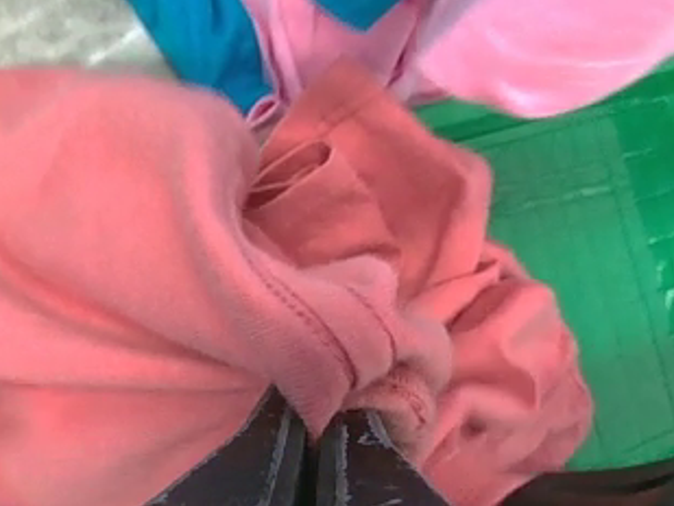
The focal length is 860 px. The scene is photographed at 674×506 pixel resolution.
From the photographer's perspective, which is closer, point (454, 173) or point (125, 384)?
point (125, 384)

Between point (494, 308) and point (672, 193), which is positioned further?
point (672, 193)

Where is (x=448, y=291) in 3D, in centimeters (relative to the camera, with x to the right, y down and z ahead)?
(4.3, 1.5, 33.2)

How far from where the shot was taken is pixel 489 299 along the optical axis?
0.336 metres

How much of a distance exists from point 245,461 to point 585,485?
188mm

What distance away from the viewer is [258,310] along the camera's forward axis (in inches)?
4.58

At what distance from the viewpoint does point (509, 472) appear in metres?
0.290

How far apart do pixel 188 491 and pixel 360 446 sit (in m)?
0.023

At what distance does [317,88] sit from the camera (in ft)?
1.046

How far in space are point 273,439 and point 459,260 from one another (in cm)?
23.6

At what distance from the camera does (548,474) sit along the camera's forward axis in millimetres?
275

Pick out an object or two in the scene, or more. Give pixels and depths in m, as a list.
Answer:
- t-shirt (83, 302): 0.142 m

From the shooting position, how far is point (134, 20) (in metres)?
0.381

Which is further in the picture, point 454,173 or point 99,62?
point 99,62

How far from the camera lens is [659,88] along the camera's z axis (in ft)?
1.558

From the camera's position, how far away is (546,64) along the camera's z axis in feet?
0.627

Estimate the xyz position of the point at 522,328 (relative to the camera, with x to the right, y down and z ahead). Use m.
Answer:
(0.071, 0.029, 0.326)

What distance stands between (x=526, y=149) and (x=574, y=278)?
73mm
